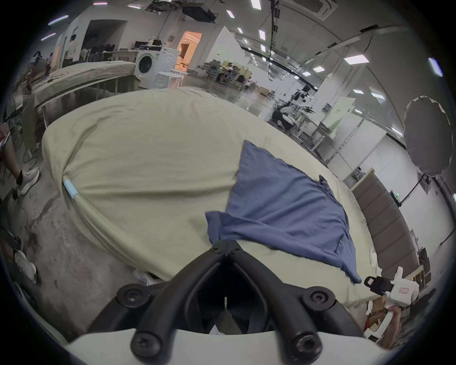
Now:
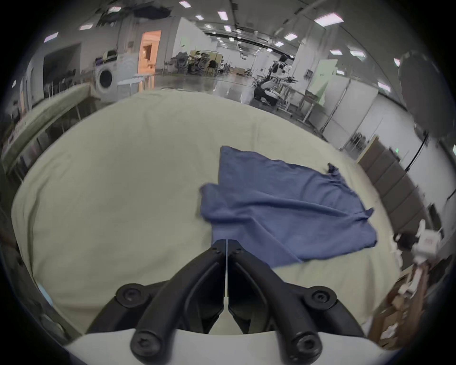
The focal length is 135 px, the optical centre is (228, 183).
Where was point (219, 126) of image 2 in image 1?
[243, 128]
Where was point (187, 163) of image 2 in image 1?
[222, 140]
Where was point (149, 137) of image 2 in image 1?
[197, 119]
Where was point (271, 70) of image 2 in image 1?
[293, 97]
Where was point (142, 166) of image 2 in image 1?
[194, 133]
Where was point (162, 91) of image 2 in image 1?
[200, 92]
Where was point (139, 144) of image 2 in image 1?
[190, 120]
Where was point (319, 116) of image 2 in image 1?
[328, 149]
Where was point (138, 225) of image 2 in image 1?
[191, 157]
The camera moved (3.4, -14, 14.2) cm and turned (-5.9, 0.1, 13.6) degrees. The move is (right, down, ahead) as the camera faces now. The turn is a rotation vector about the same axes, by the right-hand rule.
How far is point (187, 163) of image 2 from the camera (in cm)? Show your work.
Same point in image 1: (222, 140)
Lens distortion: small
With the camera's turn undone = (222, 140) rotated by (5.9, -0.1, -13.6) degrees = (210, 127)
Disparity in y = 127 − 163 = -36 px
Pixels from centre = 127 − 183 = -56 px
Depth = (focal length × move down − pixels from centre × move ahead) ÷ disparity = (135 × (-14) − (-56) × 14.2) ÷ (-36) = (-1890 − (-795.2)) ÷ (-36) = -1094.8 ÷ (-36) = 30.4 cm
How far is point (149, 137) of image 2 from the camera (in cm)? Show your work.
Same point in image 1: (197, 119)
Lens distortion: too large to triangulate
Depth ≈ 33.0 cm
